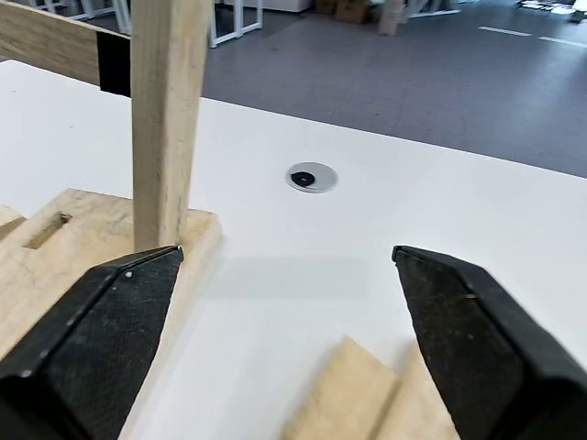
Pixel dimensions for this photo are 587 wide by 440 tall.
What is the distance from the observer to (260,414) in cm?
15.7

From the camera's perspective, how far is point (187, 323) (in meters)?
0.19

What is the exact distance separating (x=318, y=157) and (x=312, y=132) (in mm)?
63

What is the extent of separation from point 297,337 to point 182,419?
3.17 inches

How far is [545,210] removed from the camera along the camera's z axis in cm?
29.4

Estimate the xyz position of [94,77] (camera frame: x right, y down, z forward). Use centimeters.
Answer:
(-9.9, -8.1, 14.1)

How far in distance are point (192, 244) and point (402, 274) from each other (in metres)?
0.16

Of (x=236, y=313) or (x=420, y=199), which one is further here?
(x=420, y=199)

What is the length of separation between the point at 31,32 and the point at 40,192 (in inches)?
8.29

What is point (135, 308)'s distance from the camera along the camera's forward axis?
71 millimetres

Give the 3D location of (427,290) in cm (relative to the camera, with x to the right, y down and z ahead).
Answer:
(3.9, 1.5, 7.9)

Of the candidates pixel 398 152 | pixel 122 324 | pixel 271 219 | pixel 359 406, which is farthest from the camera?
pixel 398 152

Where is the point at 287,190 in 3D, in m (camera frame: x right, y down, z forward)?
(-0.003, -0.052, 0.303)

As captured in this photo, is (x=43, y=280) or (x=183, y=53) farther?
(x=43, y=280)

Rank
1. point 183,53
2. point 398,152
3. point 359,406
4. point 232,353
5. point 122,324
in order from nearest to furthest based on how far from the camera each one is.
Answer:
point 122,324, point 183,53, point 359,406, point 232,353, point 398,152

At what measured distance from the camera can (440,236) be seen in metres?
0.26

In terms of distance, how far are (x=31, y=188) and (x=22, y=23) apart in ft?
0.72

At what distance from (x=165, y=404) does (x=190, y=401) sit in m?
0.01

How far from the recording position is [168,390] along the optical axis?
0.541 ft

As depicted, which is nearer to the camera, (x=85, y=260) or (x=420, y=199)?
(x=85, y=260)

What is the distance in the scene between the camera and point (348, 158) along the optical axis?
351 millimetres

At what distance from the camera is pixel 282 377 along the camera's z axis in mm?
172

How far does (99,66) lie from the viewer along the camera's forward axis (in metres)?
0.14
